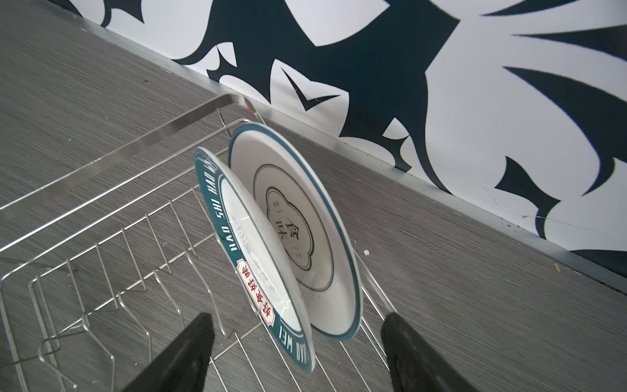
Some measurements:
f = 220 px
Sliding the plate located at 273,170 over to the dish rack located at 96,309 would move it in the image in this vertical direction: down.
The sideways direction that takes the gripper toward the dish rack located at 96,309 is left.
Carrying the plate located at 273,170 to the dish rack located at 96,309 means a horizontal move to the left in the frame.
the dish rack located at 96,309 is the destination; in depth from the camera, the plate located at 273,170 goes farther
